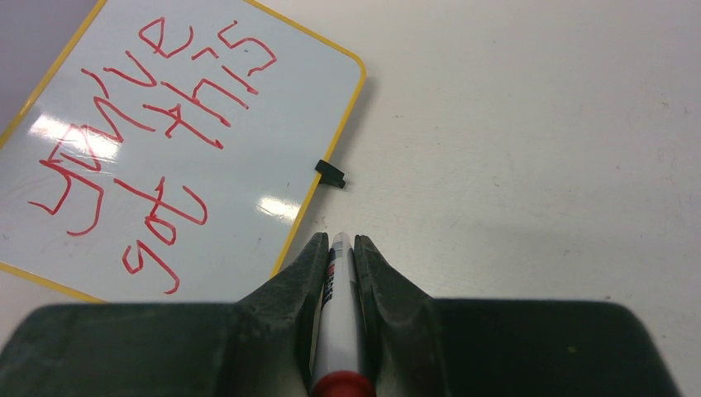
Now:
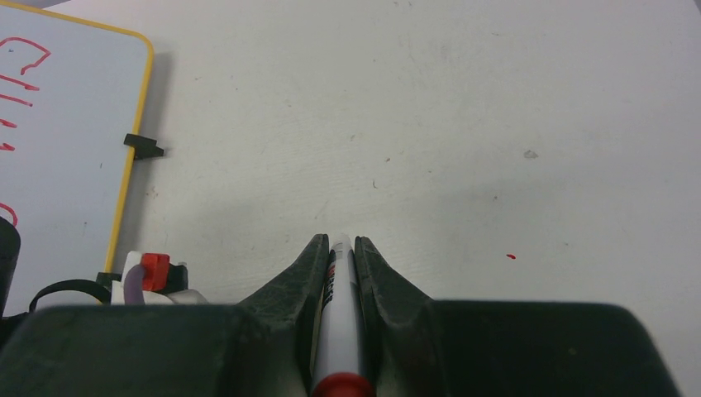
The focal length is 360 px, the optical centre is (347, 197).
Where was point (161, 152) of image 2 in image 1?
[342, 184]
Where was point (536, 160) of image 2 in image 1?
out of view
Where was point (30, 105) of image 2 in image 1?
[247, 108]
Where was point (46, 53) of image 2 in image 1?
[273, 59]
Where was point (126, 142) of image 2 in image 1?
[317, 168]
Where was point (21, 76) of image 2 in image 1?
[247, 77]
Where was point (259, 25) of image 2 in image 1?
[482, 79]
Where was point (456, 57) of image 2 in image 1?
out of view
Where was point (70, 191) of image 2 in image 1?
[256, 203]
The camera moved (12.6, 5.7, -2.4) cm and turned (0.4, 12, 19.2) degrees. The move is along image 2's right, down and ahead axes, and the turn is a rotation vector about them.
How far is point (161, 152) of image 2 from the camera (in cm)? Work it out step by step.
In image 1: (342, 184)
Lens distortion: small
Corrected for the turn = (342, 184) rotated by (-0.4, -12, -19.2) degrees = (263, 201)
Shift in x = 263 − 161 = 102 px
Pixels from centre = 263 − 347 = -84 px
Depth = (focal length × move right − pixels from centre × move ahead) ÷ shift = (360 × 12.6 − (-84) × (-2.4)) ÷ 102 = (4536 − 201.6) ÷ 102 = 4334.4 ÷ 102 = 42.5 cm
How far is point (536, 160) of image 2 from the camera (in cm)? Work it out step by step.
In image 1: out of view, so can't triangulate
Depth by eye ≈ 32.5 cm
